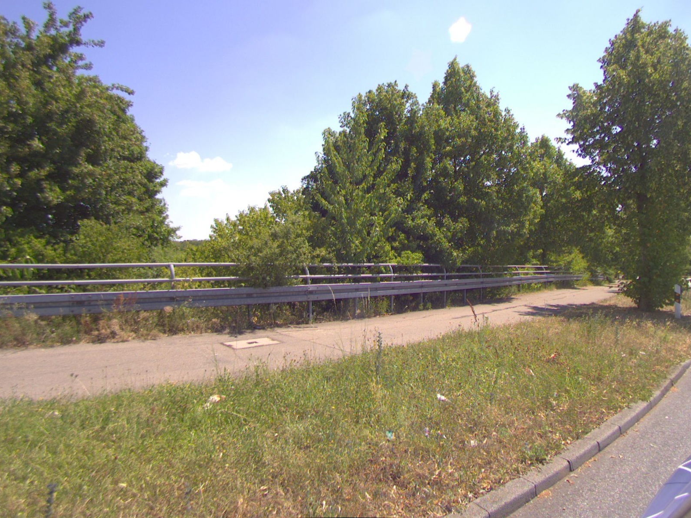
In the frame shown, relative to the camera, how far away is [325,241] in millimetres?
10154

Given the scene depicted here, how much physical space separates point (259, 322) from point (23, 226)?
5.08 metres

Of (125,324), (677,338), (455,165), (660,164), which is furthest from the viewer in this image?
(455,165)

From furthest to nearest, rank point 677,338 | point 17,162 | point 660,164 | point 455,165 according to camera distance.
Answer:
point 455,165
point 660,164
point 17,162
point 677,338

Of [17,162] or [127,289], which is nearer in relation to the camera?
[127,289]

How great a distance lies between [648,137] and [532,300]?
5641 millimetres

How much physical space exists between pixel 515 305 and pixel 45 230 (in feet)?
38.4

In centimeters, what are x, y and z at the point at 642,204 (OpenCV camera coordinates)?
(876, -154, 1255)

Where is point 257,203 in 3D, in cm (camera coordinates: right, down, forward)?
(-195, -119, 951)

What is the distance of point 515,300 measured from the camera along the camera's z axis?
45.8ft

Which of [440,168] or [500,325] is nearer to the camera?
[500,325]

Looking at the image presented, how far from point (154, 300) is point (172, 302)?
0.28 metres

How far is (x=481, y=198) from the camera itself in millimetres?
15386

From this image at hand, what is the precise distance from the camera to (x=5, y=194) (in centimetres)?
783

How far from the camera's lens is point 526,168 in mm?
15617

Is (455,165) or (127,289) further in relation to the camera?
(455,165)

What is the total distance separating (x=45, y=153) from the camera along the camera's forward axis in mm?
8620

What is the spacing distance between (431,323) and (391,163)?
574 cm

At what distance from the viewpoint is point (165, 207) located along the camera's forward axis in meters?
13.7

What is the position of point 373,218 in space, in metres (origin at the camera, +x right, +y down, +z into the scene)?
(0.75, -1.03, 11.32)

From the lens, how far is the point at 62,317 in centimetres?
650

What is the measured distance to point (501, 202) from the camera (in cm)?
1495

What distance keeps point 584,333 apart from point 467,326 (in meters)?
2.00
